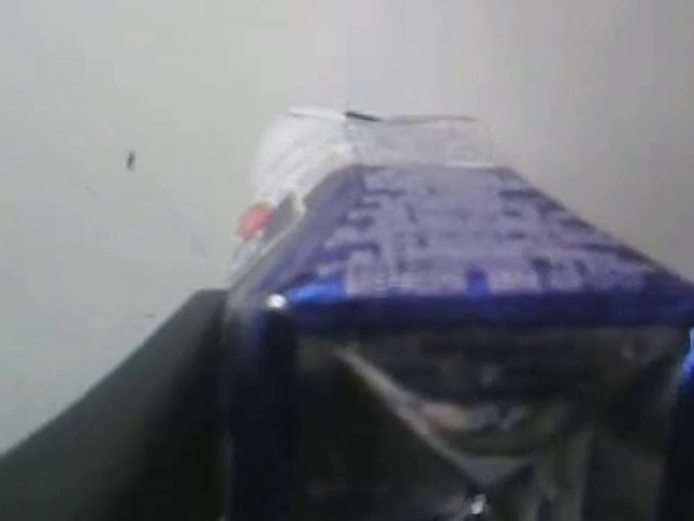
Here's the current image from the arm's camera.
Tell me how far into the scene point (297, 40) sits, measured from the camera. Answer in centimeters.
24.0 centimeters
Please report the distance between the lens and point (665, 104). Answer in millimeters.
239 millimeters
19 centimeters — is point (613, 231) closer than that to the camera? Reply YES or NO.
NO
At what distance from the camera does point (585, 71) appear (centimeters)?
23.8 centimeters
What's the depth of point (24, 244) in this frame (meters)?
0.256 meters
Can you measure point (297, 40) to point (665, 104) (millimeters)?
103 millimeters
